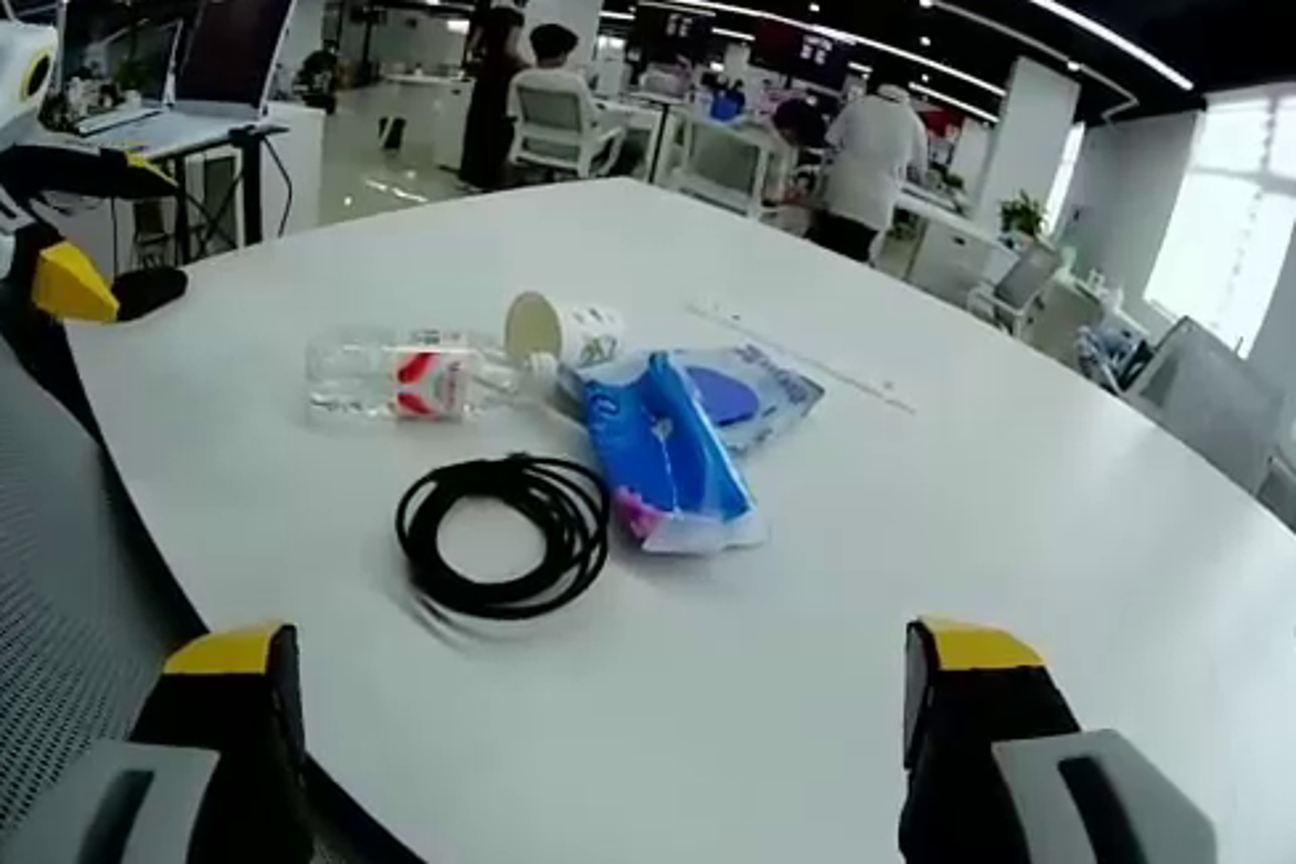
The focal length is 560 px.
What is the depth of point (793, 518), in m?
0.364
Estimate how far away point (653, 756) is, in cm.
20.6
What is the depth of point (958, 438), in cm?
50.9
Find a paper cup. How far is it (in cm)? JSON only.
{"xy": [579, 335], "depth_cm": 42.4}
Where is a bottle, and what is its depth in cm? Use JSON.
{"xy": [361, 372], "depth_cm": 35.3}
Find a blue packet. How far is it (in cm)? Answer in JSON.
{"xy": [679, 491], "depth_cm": 32.3}
